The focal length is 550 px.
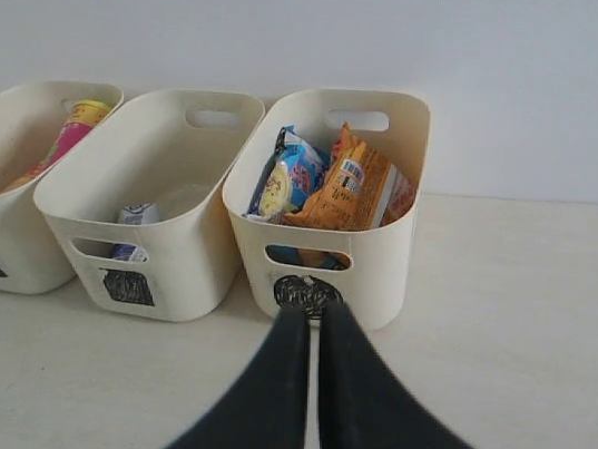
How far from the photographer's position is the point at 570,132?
59.0 centimetres

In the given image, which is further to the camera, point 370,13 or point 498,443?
point 370,13

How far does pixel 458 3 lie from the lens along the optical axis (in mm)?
528

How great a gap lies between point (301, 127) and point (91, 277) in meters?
0.28

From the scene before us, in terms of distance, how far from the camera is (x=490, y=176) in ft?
2.15

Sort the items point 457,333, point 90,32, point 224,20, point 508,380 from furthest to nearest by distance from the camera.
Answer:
point 90,32 > point 224,20 > point 457,333 > point 508,380

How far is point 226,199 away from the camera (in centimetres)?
48.9

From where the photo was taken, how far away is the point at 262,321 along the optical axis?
56.6cm

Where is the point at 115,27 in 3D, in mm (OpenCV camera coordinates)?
(-215, -232, 645)

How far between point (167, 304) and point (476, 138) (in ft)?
1.26

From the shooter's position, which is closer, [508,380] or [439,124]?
[508,380]

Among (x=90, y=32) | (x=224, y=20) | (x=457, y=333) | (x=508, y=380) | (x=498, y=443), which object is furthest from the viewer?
(x=90, y=32)

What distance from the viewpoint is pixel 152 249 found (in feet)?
1.61

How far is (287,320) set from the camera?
0.351 feet

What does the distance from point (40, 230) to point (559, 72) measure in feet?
1.81

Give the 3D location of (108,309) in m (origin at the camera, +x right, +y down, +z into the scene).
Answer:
(-0.198, 0.088, 0.589)

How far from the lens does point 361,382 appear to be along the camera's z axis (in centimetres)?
8.5

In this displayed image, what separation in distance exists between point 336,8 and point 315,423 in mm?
526

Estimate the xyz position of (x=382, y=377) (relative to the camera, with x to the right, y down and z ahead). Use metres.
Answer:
(0.013, 0.024, 0.087)

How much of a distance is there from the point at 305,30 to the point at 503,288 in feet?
1.13

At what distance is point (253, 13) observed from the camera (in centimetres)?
58.9

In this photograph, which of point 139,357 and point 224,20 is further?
point 224,20

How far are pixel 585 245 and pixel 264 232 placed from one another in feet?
1.20
